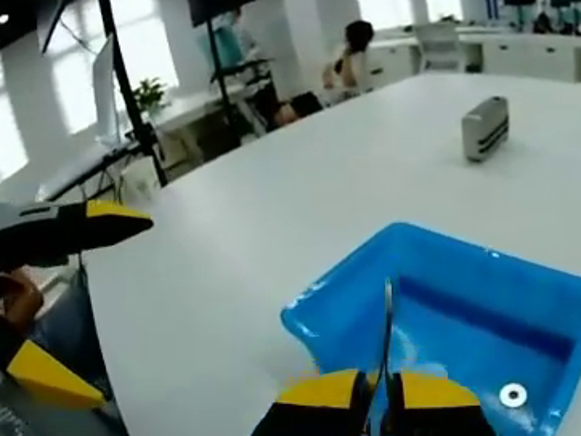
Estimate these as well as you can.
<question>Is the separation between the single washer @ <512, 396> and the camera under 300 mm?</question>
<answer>yes</answer>
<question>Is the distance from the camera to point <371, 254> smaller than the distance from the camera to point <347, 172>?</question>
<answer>yes</answer>
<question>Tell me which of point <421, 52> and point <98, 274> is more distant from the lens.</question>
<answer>point <421, 52></answer>
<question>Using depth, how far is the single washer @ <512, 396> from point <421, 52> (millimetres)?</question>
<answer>3100 mm</answer>
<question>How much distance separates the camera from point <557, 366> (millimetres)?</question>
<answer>147 mm</answer>
